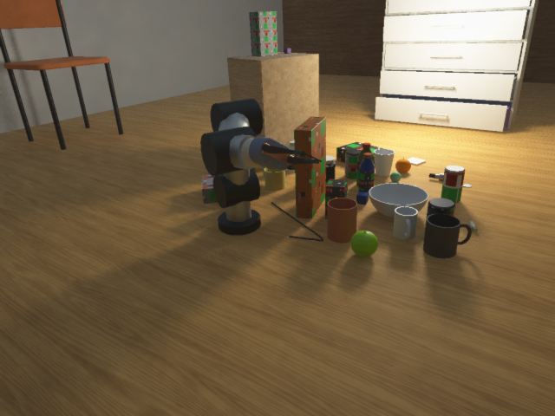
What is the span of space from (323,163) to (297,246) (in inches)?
14.43

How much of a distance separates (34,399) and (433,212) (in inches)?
41.47

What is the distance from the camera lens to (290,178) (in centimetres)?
173.5

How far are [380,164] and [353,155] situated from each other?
130 millimetres

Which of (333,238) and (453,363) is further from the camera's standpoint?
(333,238)

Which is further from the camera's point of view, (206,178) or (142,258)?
(206,178)

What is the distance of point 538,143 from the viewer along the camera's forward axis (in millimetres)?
2042

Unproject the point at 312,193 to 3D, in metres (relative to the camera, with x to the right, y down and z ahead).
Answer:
(0.116, -0.047, 1.345)

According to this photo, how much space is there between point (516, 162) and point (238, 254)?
136.1 cm

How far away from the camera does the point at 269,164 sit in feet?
3.03

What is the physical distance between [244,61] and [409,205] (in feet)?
3.09

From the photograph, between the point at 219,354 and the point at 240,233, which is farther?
the point at 240,233

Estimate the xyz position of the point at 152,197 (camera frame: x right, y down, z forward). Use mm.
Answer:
(-496, -43, 1616)

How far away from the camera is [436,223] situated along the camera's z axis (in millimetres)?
1172

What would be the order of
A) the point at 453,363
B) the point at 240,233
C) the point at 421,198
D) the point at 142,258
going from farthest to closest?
the point at 421,198 → the point at 240,233 → the point at 142,258 → the point at 453,363

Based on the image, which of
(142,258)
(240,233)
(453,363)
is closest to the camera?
(453,363)

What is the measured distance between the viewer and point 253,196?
128.3 cm

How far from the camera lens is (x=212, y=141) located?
0.97m

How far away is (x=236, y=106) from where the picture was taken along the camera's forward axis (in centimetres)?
112.3

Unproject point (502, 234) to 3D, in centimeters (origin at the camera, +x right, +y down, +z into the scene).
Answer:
(67.7, 8.0, 122.9)

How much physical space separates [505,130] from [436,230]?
5.064 ft

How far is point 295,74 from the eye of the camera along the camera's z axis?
1.77 m

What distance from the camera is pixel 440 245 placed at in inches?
43.66
